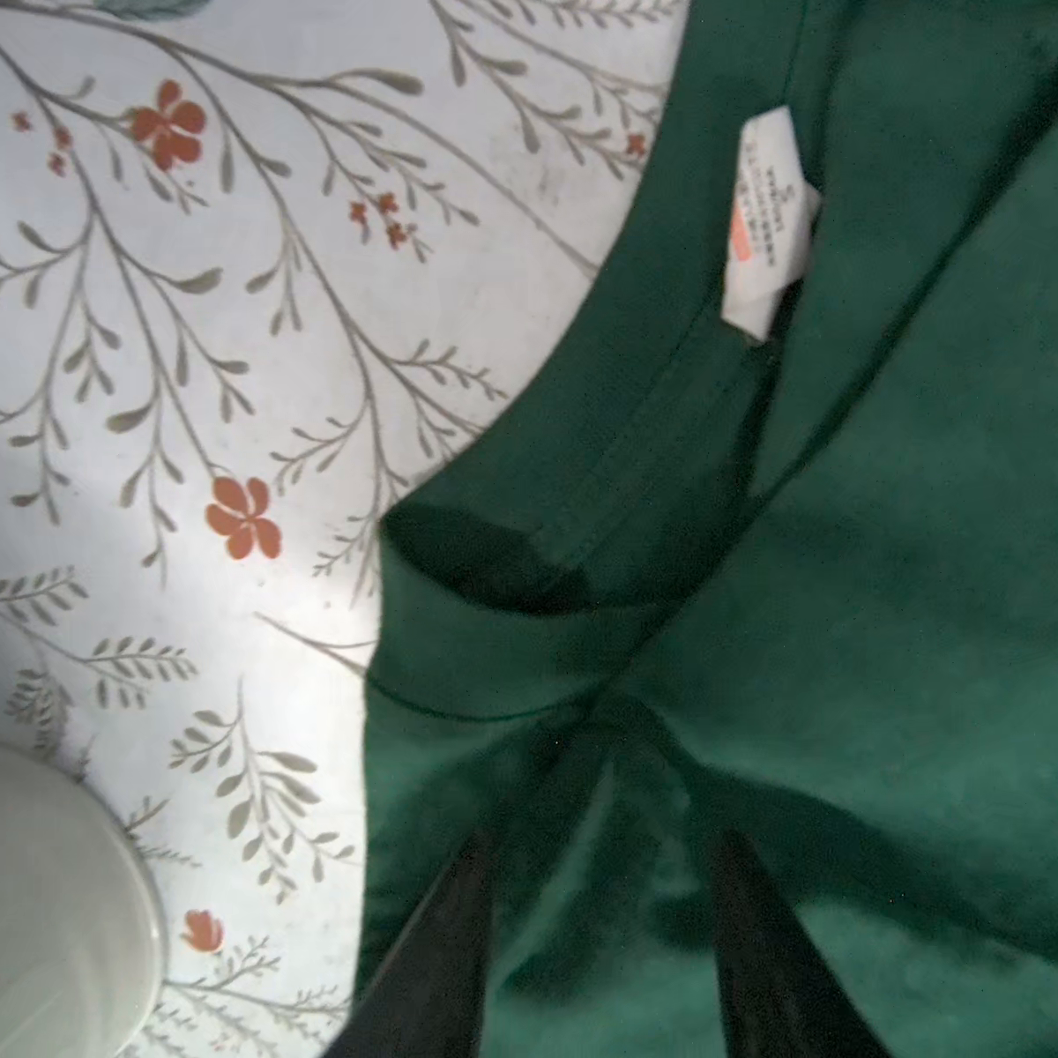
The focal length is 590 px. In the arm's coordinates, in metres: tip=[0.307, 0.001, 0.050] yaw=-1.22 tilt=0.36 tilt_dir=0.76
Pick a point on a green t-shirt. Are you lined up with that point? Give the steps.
Green t-shirt: at (965, 589)
Going straight down, the gripper lands at: (612, 783)
Gap right in the image ~ 0.061 m
Gap up in the image ~ 0.041 m
Image right, in the arm's axes = (cos(yaw), sin(yaw)) = (cos(-1.22), sin(-1.22)) = (0.344, -0.939)
Image up, in the arm's axes = (-sin(yaw), cos(yaw)) = (0.939, 0.344)
Move = gap right * image right + gap up * image up = 0.061 * (0.344, -0.939) + 0.041 * (0.939, 0.344) = (0.059, -0.043) m
New position = tip + move = (0.307, 0.001) + (0.059, -0.043) = (0.366, -0.042) m
Distance to move = sqrt(0.059**2 + (-0.043)**2) = 0.073 m
Lined up (within 0.02 m)? 0.073 >= 0.02, so no
